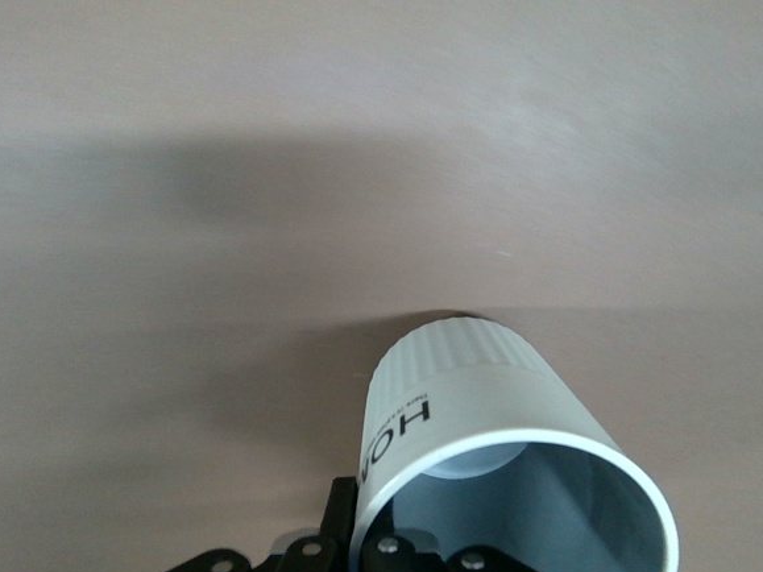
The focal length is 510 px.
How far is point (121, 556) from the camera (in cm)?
25.2
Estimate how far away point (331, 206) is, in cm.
19.8
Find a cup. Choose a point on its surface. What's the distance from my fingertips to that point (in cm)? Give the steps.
Where the fingertips would meet: at (363, 504), depth ≈ 16.4 cm
Cup: at (527, 493), depth ≈ 20.1 cm
Ahead = object depth − fingertip depth = 20.1 − 16.4 = 3.7 cm
Right of the fingertips ≈ 6.2 cm
Down from the fingertips ≈ 1.0 cm
Distance = √(ahead² + right² + down²) = √(3.7² + 6.2² + 1.0²) = 7.3 cm
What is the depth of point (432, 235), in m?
0.202
